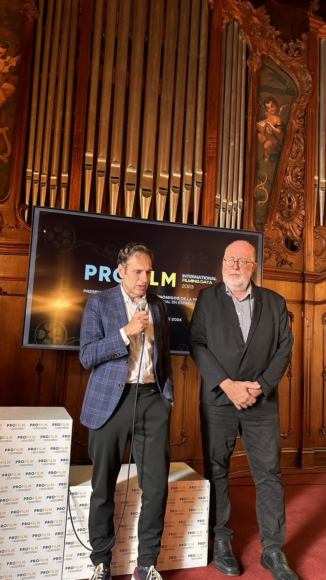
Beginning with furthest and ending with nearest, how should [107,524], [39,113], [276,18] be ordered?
[276,18], [39,113], [107,524]

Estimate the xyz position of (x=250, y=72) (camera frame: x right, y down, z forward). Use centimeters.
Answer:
(87, -216, 456)

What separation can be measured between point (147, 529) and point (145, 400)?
579 mm

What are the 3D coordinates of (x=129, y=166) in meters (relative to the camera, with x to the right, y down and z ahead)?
(-0.28, -1.05, 3.87)

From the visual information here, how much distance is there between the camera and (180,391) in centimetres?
405

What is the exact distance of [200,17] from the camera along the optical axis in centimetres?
435

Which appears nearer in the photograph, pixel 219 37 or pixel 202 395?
pixel 202 395

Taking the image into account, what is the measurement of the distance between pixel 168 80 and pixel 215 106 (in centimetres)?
51

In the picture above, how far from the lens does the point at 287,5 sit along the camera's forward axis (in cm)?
507

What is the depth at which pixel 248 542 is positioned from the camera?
2670 millimetres

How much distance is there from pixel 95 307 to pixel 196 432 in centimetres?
227

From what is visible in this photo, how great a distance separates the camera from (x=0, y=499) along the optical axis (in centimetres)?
212

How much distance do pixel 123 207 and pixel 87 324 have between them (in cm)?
200

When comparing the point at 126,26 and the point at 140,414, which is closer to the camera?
the point at 140,414

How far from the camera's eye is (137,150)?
155 inches

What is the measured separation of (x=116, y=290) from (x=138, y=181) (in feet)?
6.40

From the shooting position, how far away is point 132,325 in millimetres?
2020

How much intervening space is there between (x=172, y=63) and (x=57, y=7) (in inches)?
42.6

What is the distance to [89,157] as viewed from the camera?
12.5ft

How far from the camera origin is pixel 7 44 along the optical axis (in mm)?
4008

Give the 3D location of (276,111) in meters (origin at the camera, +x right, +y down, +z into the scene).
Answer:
(1.17, -1.85, 4.75)

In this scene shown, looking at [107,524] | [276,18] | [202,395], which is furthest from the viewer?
[276,18]
